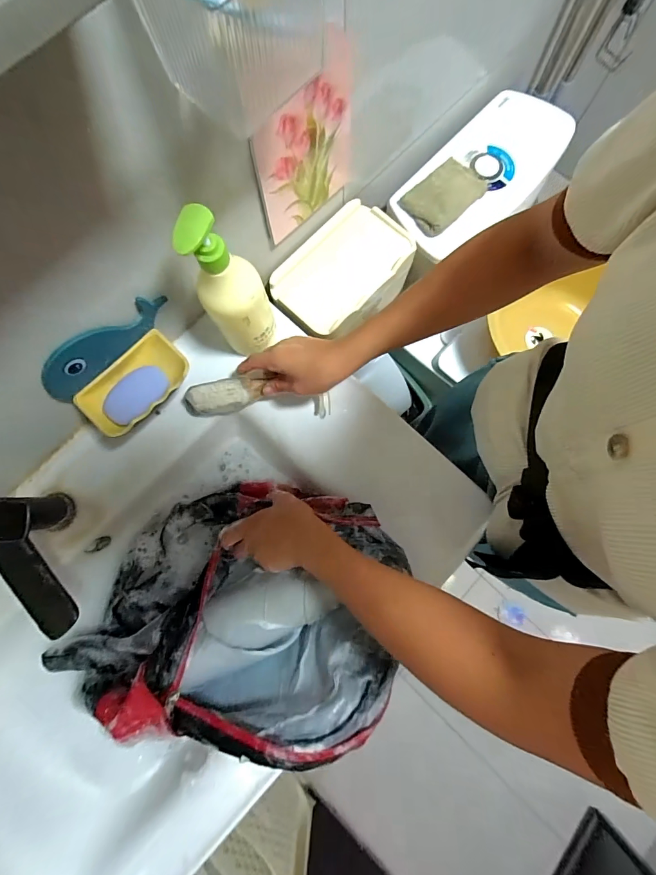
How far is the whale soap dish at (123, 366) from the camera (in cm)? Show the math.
Edges: (41, 377), (167, 299)
Actual size ~ 17.3 cm
Size in the image = sqrt((167 - 41)**2 + (377 - 299)**2) = 148 px
Focal length ~ 370 px
Distance = focal length * actual size / size in the image = 370 * 17.3 / 148 = 43.2 cm
